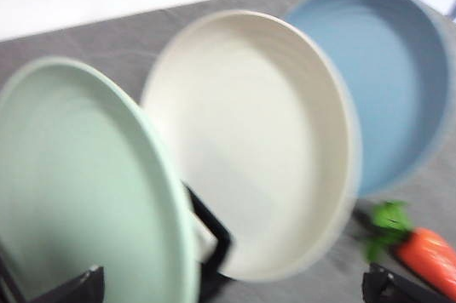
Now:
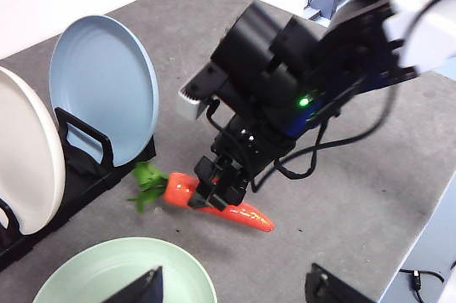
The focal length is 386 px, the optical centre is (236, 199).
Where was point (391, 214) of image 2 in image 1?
out of view
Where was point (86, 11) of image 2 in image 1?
out of view
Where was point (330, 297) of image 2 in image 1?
on the gripper
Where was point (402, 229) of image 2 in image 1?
out of view
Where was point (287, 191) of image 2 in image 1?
out of view
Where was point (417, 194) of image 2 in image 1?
out of view
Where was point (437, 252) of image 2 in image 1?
out of view
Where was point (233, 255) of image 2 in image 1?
out of view
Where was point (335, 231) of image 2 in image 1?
out of view
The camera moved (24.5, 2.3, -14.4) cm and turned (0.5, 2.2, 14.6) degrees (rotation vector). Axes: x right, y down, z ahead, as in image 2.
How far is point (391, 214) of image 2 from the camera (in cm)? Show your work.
Same point in image 1: out of view, so can't triangulate
Estimated depth: about 56.4 cm
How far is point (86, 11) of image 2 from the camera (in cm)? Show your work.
Same point in image 1: out of view, so can't triangulate
Estimated depth: about 84.8 cm
